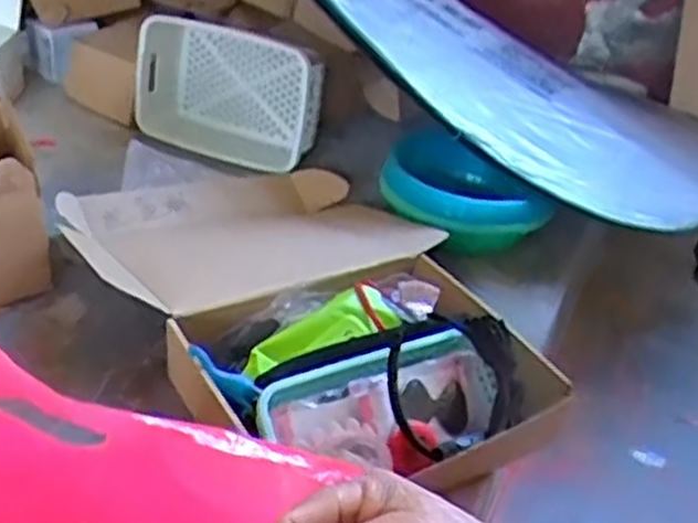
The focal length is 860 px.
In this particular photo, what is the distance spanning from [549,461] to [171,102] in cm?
86.0

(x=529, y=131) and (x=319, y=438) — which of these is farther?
(x=529, y=131)

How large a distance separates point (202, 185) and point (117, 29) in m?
0.594

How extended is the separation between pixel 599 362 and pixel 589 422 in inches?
4.58

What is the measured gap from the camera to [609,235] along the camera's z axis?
4.121 feet

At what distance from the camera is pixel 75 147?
1353 millimetres

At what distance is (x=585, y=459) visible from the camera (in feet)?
4.069

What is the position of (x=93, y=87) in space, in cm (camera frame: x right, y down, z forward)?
(-46.9, -31.9, 156.5)

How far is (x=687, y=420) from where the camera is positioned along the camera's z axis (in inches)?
50.40

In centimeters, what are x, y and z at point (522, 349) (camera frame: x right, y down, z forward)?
(17.3, 8.8, 87.2)

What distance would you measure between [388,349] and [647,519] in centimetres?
64.8

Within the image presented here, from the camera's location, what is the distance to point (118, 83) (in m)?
1.527

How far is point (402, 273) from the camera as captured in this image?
1029 mm

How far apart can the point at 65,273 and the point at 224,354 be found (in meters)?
0.302

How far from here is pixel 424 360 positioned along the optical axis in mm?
862

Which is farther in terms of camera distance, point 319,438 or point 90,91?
point 90,91

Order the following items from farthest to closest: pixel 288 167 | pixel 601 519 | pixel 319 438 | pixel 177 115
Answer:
pixel 177 115
pixel 288 167
pixel 601 519
pixel 319 438

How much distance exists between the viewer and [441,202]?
3.856ft

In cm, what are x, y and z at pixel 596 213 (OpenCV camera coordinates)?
(34.4, -6.7, 121.9)

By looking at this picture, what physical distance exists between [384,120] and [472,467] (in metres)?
0.919

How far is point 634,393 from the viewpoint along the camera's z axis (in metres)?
1.306

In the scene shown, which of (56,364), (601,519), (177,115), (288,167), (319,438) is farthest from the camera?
(177,115)

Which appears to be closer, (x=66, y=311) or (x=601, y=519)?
(x=66, y=311)
